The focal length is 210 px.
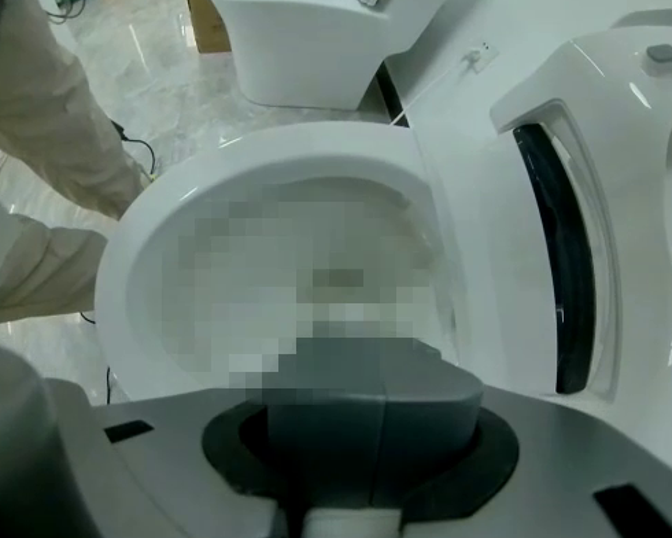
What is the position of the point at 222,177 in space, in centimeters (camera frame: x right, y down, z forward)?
(-11.0, -8.7, 18.2)

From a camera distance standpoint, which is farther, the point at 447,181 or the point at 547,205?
the point at 447,181

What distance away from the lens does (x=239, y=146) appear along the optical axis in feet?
0.62

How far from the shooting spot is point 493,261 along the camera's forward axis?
0.600 ft

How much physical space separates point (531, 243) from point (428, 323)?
0.20 metres

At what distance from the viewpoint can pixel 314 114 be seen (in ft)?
2.17

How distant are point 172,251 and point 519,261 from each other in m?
0.36

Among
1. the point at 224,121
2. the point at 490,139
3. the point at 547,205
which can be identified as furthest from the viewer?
the point at 224,121

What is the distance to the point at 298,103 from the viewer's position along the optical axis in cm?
63.0

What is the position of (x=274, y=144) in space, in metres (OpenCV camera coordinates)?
(-0.066, -0.128, 0.196)

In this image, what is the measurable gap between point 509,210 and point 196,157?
32.2 cm

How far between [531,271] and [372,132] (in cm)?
23.6

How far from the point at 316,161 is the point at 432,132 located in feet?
0.52

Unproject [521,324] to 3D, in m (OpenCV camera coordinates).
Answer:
(0.191, 0.059, 0.161)

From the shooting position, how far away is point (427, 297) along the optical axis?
0.32 metres

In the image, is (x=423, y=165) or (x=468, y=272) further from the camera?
(x=423, y=165)

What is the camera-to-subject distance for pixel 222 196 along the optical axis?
7.73 inches

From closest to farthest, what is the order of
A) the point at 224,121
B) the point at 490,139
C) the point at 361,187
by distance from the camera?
the point at 490,139 < the point at 361,187 < the point at 224,121

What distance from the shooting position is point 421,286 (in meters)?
0.32

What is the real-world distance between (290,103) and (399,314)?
2.559ft

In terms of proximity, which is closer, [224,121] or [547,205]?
[547,205]

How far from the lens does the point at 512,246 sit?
166 mm

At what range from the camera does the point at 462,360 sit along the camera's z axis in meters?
0.21
